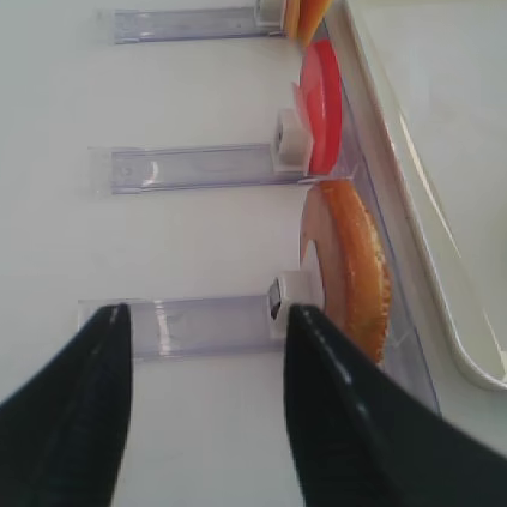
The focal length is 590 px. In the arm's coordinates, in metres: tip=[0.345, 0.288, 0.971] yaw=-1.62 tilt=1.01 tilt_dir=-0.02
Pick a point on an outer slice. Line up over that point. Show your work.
Outer slice: pixel (337, 222)
Where the gripper would land: (220, 499)
Offset right in the image ≈ 0.054 m
Offset up in the image ≈ 0.094 m
Image right, in the arm's axes = (cos(yaw), sin(yaw)) = (cos(-1.62), sin(-1.62)) = (-0.049, -0.999)
Image up, in the arm's axes = (-sin(yaw), cos(yaw)) = (0.999, -0.049)
Move = offset right * image right + offset up * image up = 0.054 * (-0.049, -0.999) + 0.094 * (0.999, -0.049) = (0.091, -0.059) m
New position = tip + move = (0.345, 0.288) + (0.091, -0.059) = (0.436, 0.229) m
Length of the move = sqrt(0.091^2 + (-0.059)^2) = 0.108 m
Lined up before moving (within 0.02 m)? 0.108 >= 0.02, so no
